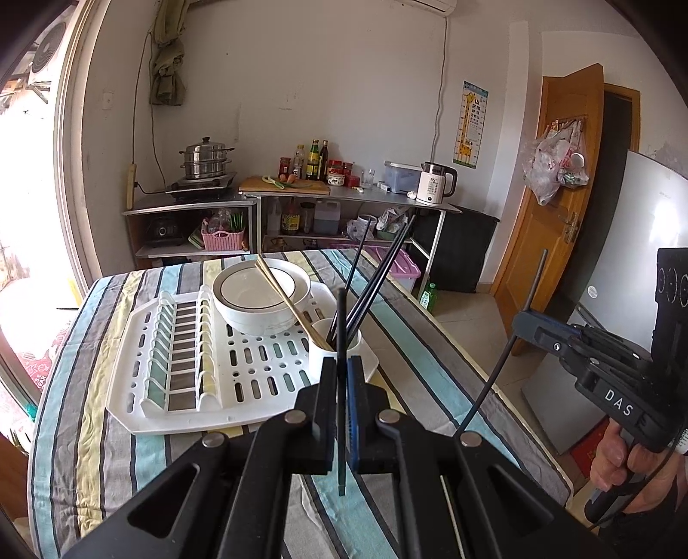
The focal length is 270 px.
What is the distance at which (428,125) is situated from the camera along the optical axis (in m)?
1.472

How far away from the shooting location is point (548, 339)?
0.128 metres

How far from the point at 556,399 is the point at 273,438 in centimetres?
142.8

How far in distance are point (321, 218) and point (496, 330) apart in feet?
4.745

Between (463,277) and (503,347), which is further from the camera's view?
(463,277)

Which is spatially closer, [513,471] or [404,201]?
[513,471]

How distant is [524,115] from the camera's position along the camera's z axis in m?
1.240

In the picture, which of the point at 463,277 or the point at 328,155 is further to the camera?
the point at 463,277

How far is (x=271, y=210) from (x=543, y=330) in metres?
1.544

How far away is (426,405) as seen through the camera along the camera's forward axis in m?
0.334

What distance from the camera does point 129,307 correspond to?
40.9 cm

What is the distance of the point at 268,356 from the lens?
371 mm

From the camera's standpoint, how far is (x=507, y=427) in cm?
29.9

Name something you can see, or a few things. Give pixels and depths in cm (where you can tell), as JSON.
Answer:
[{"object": "white drying rack", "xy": [194, 387], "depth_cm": 29.7}, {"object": "striped cloth", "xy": [108, 430]}, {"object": "white utensil cup", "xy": [320, 355]}, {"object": "black chopstick", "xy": [341, 452]}]

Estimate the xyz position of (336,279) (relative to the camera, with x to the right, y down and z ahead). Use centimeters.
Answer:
(-0.7, -3.5, 58.9)

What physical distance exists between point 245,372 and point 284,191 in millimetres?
1011

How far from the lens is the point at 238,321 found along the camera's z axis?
1.139 feet

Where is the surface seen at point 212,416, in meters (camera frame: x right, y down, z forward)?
(-0.153, 0.145, 0.267)
